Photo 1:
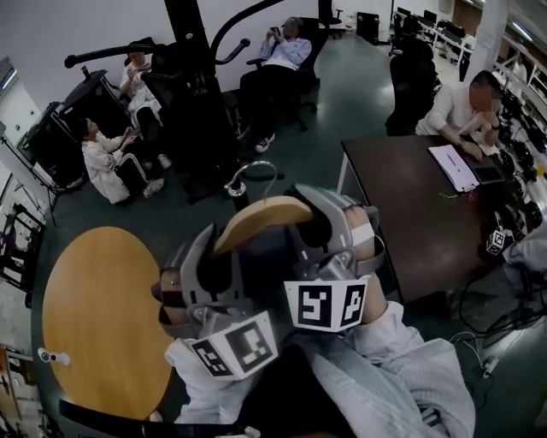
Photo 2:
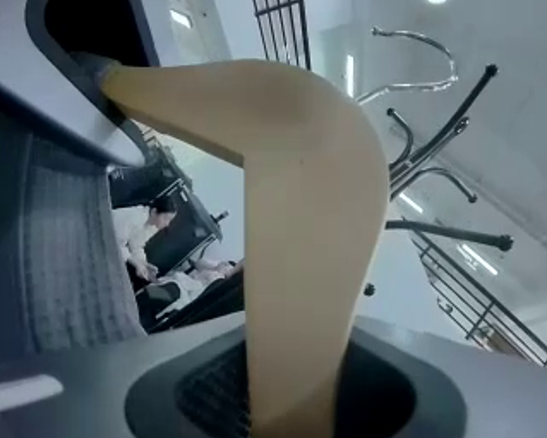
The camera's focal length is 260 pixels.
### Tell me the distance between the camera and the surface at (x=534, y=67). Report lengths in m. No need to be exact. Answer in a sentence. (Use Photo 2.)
Relative to the camera, the surface at (x=534, y=67) sits at a depth of 2.3 m.

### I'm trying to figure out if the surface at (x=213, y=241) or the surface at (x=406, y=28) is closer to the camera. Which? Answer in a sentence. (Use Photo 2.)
Comparing the surface at (x=213, y=241) and the surface at (x=406, y=28), the smaller distance from the camera belongs to the surface at (x=213, y=241).

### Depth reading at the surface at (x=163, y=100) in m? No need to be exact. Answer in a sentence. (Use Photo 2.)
The camera's distance to the surface at (x=163, y=100) comes out to 0.1 m.

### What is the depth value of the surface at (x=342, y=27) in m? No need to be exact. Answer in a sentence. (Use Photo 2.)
Seen from the camera, the surface at (x=342, y=27) lies at a depth of 3.8 m.

